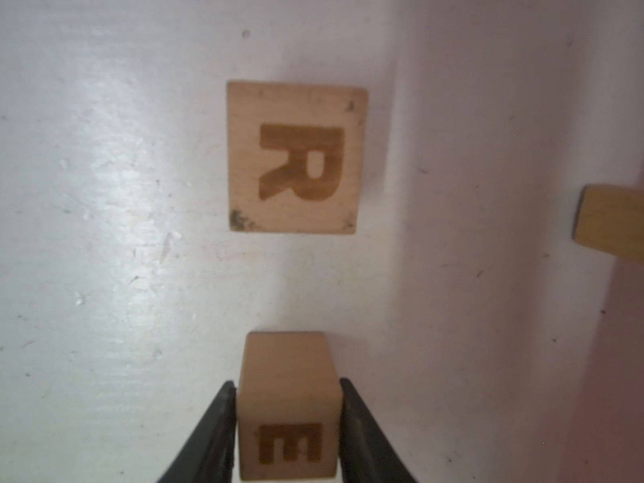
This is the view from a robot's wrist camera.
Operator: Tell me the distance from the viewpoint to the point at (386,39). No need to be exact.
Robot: Approx. 8cm
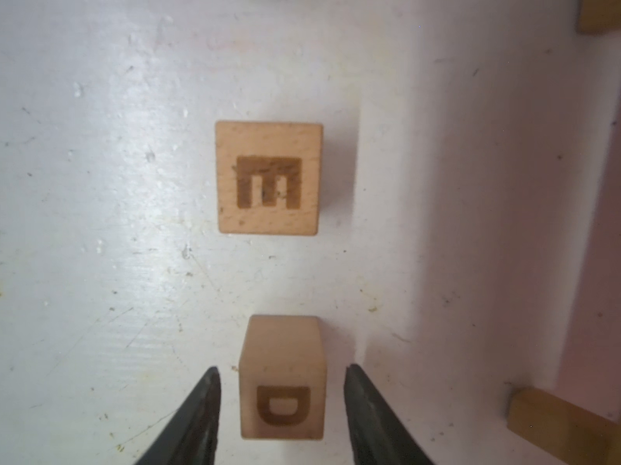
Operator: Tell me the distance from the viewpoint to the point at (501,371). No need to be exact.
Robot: Approx. 13cm
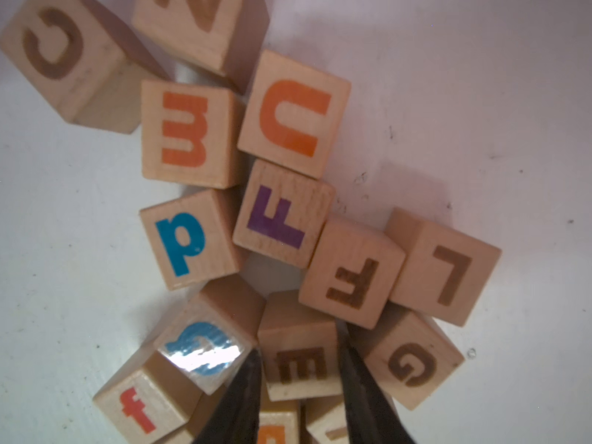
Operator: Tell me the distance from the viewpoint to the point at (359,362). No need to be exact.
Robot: Approx. 8cm
